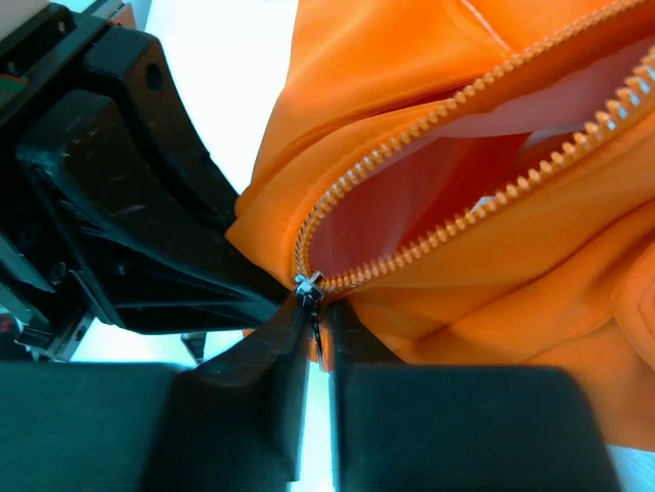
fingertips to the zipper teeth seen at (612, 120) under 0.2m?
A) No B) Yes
B
